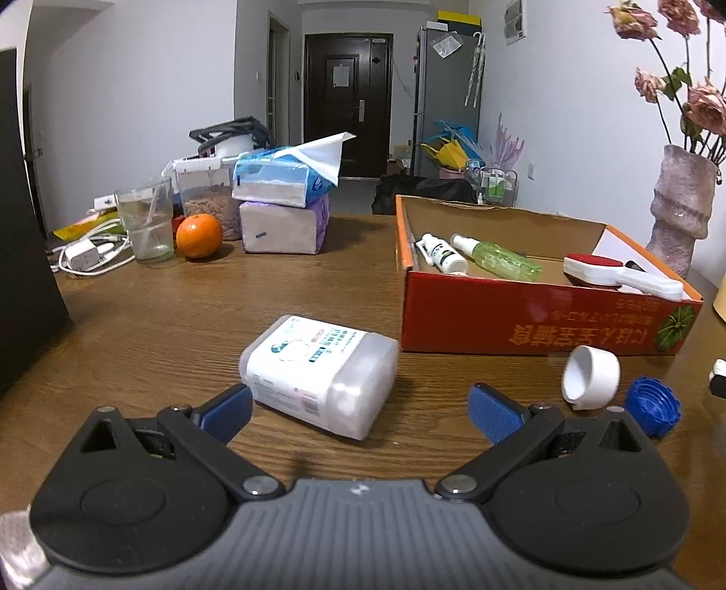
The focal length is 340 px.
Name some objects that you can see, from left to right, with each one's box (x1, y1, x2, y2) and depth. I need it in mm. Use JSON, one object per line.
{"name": "clear drinking glass", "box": [117, 178, 174, 263], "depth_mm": 372}
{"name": "white plastic container", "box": [173, 157, 242, 241], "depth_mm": 420}
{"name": "orange fruit", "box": [176, 213, 223, 259], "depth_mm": 388}
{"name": "blue tissue pack", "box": [233, 147, 334, 208], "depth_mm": 376}
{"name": "white plastic container", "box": [239, 315, 399, 440], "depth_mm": 177}
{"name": "purple tissue pack", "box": [240, 195, 330, 254], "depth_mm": 404}
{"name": "red cardboard box", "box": [397, 196, 703, 355], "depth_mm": 237}
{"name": "white bottle", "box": [417, 234, 469, 275], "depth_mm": 384}
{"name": "green bottle", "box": [450, 234, 543, 282], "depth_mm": 365}
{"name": "white tape roll", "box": [562, 346, 621, 411], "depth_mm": 183}
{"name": "red and white brush", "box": [564, 254, 684, 301], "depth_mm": 310}

